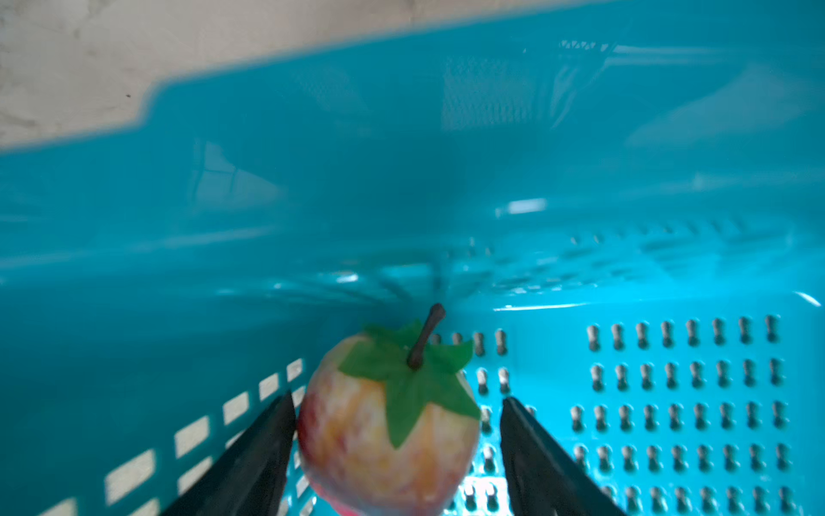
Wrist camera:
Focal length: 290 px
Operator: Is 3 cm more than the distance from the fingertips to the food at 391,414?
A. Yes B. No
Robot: A
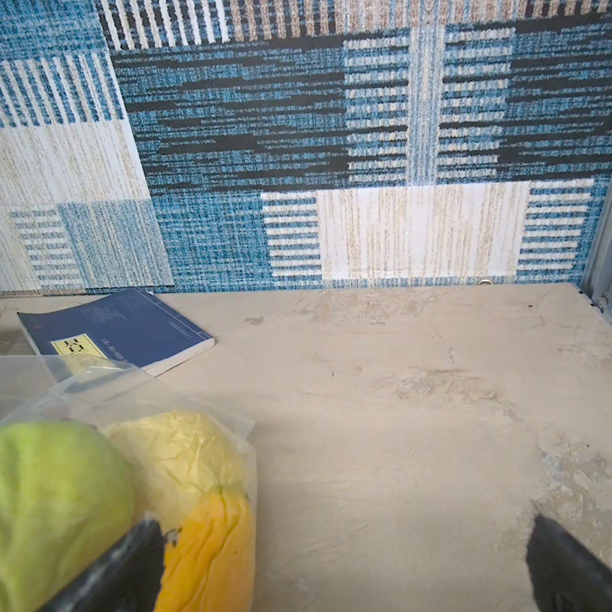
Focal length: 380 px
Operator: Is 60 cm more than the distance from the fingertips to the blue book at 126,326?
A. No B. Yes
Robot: B
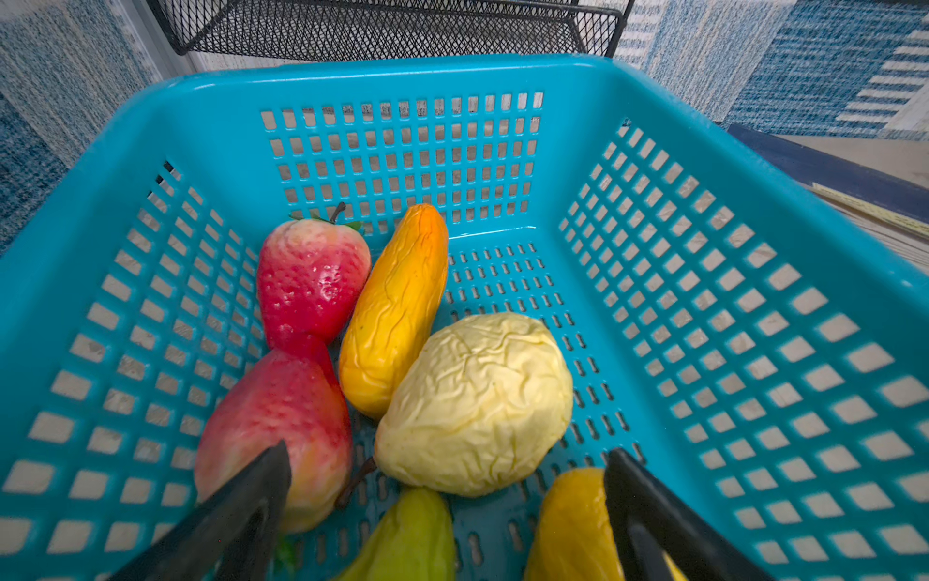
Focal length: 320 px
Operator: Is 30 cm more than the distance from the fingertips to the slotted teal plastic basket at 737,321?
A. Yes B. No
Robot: A
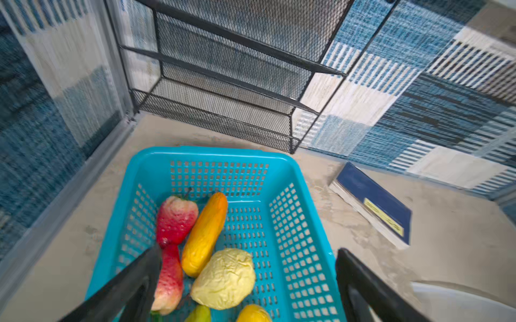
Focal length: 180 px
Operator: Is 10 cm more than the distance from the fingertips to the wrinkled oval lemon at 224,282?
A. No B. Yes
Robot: A
